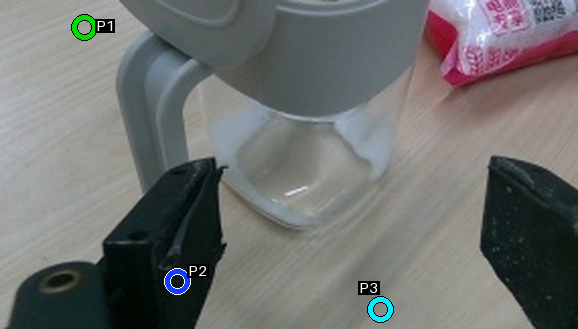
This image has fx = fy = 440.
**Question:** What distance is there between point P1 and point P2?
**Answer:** My estimate is 27.7 cm.

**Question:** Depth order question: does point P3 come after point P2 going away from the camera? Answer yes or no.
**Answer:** Yes

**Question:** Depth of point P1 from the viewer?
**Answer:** About 30.0 cm from the camera.

